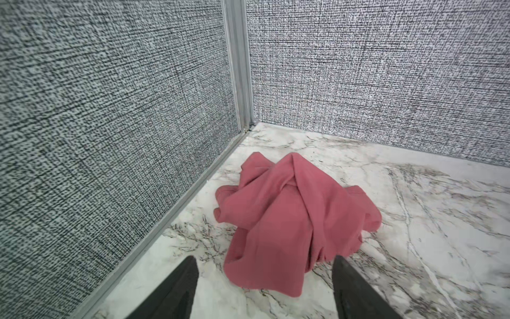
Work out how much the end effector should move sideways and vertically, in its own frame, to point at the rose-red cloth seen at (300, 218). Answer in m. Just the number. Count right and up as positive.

(+0.050, -0.067)

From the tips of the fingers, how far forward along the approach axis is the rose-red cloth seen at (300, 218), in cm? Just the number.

10.5

